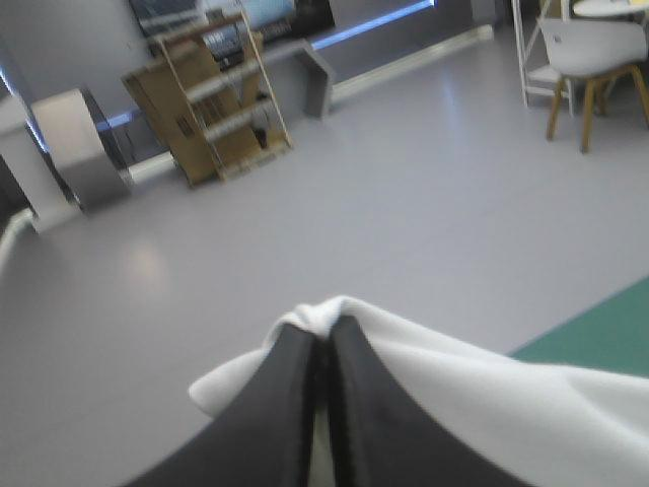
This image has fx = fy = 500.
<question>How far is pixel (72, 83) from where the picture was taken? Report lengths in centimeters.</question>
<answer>Roughly 492.9 centimeters</answer>
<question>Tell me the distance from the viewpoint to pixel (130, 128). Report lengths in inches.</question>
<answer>Roughly 208.2 inches</answer>
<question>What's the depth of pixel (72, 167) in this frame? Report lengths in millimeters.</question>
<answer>Roughly 4563 millimeters</answer>
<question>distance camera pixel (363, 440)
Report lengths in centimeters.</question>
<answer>Roughly 6.8 centimeters</answer>
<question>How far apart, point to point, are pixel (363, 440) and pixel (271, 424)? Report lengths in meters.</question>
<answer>Roughly 0.014 meters</answer>
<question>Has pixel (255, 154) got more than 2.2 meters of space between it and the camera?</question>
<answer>Yes</answer>
